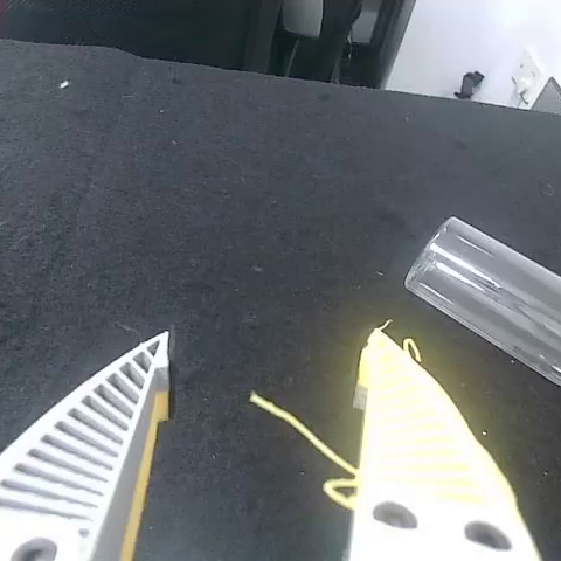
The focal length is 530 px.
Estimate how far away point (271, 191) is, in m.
0.32
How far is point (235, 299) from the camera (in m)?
0.26
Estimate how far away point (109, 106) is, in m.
0.35
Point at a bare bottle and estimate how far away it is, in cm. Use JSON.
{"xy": [511, 298], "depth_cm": 24.5}
